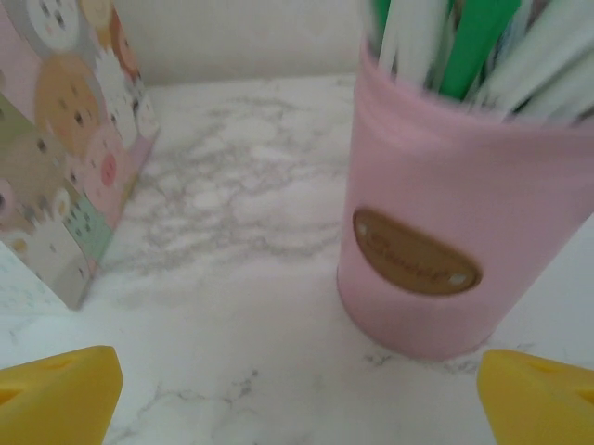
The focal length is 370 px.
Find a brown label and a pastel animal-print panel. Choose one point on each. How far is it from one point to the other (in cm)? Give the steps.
Brown label: pixel (416, 252), depth ≈ 14.5 cm
Pastel animal-print panel: pixel (56, 158), depth ≈ 21.4 cm
Difference across the image ≈ 19.6 cm
Depth difference = 21.4 - 14.5 = 6.9 cm
Straight-line distance = √(difference across the image² + depth difference²) = √(19.6² + 6.9²) = 20.8 cm
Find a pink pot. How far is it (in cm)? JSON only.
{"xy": [445, 241], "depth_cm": 13.3}
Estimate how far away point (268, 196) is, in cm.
30.2
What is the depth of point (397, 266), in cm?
15.6
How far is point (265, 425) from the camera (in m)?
0.19
